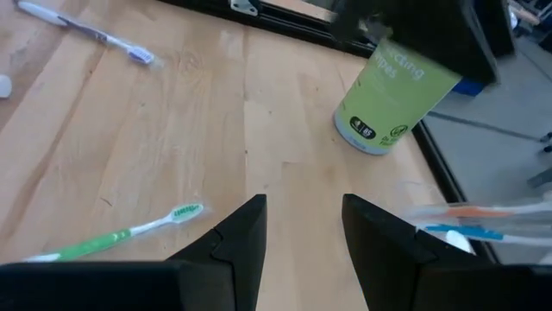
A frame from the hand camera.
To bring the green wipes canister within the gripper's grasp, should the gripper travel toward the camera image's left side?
No.

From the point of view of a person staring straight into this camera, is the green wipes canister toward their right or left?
Left.

